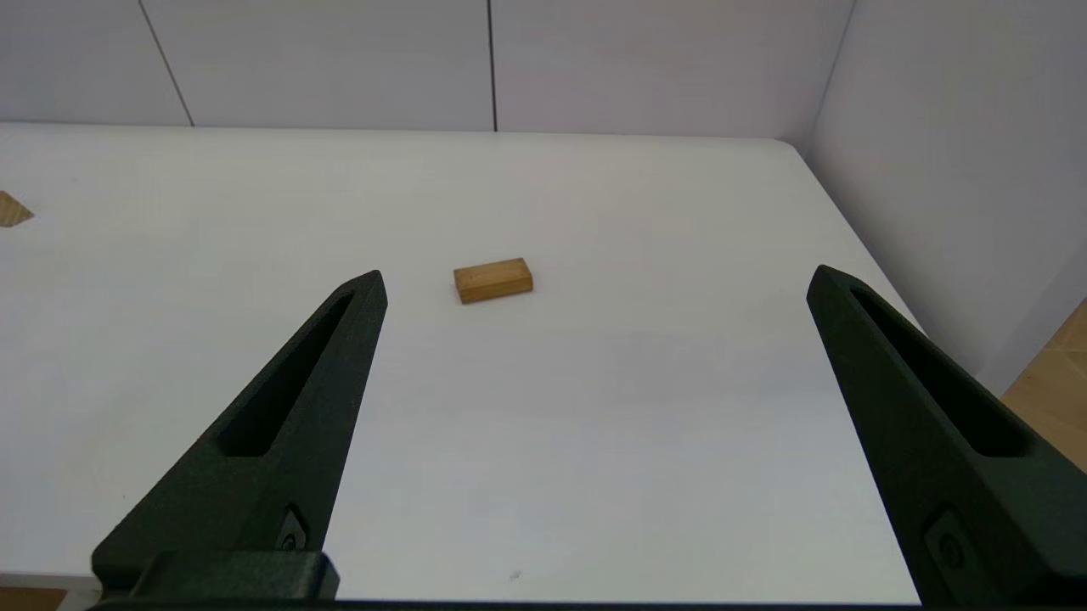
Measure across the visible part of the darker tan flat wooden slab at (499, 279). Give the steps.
Physical size ≈ 6.2 cm
Opposite edges: (456, 287), (530, 274)
Size in the image = √((530 − 456)² + (287 − 274)²) = 75 px
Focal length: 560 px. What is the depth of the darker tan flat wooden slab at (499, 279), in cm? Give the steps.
Distance = focal length × physical size ÷ size in the image = 560 × 6.2 ÷ 75 = 46.3 cm
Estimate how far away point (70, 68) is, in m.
0.665
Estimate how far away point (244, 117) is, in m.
0.693
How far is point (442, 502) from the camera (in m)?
0.318
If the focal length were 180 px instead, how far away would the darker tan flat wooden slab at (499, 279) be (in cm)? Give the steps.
Distance = focal length × physical size ÷ size in the image = 180 × 6.2 ÷ 75 = 14.9 cm
